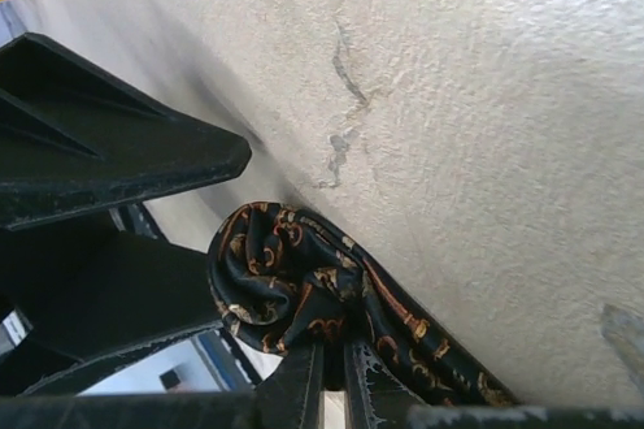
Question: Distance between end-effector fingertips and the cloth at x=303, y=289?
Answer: 18 mm

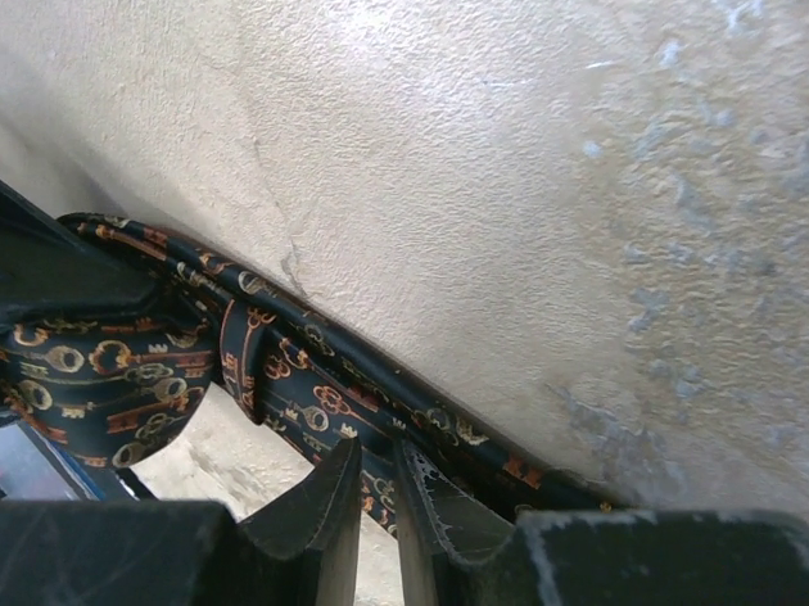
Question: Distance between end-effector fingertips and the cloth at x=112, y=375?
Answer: 75 mm

